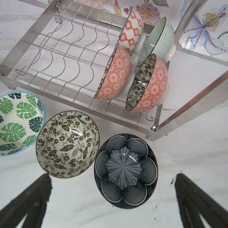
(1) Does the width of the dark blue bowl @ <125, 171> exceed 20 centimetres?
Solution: No.
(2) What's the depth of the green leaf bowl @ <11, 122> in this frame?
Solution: Looks like 29.0 centimetres.
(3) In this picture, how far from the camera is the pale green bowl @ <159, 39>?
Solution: The camera is 26.1 centimetres from the pale green bowl @ <159, 39>.
